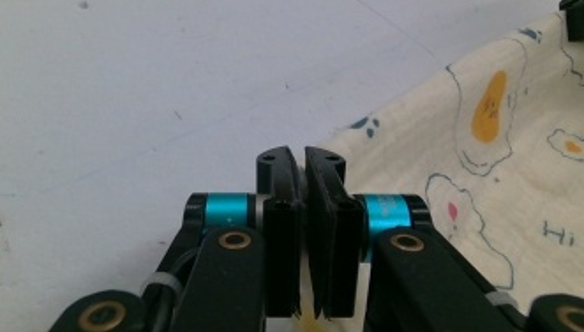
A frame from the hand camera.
Q1. The point at (519, 117) or the point at (210, 156): which one is nearer the camera?
A1. point at (210, 156)

Q2. Okay, the point at (25, 214) versus the point at (293, 78): which one's closer to the camera?
A2. point at (25, 214)

Q3. What depth would a depth sensor at the camera report for the point at (212, 226) in cm? Digits only.
A3. 8.3

Q4. Compute the depth of the point at (269, 255) in camera coordinates. Answer in cm. Digits only.
A4. 8.1

